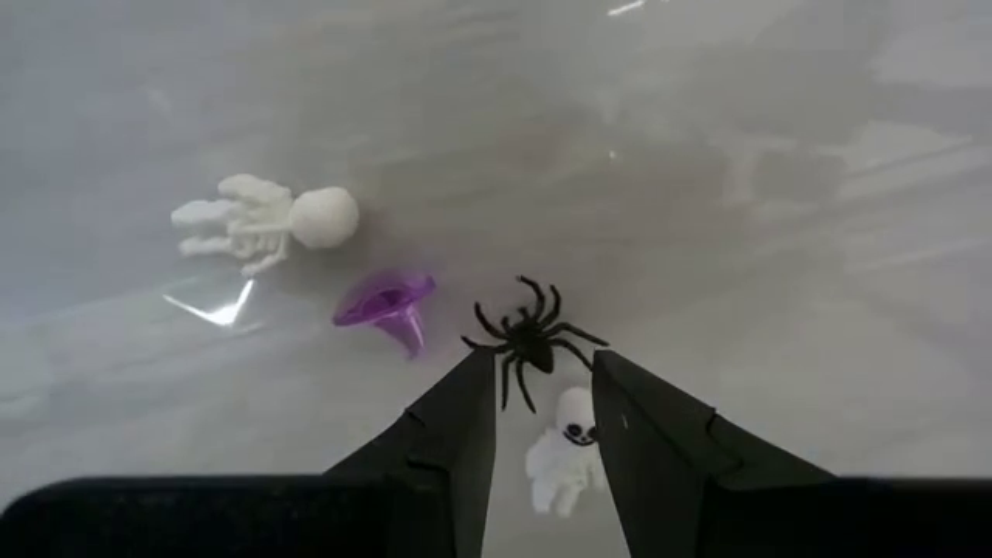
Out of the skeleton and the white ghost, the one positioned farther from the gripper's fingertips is the skeleton.
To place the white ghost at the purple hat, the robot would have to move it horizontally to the left in the image.
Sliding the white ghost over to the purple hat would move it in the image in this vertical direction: up.
